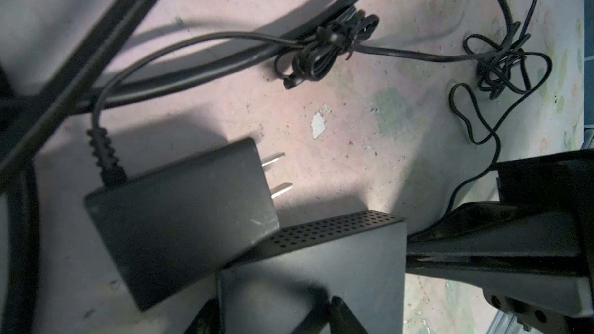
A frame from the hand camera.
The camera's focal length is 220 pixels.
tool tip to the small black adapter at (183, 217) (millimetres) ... 54
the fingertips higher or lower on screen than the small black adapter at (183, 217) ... lower
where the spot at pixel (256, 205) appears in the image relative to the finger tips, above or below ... above
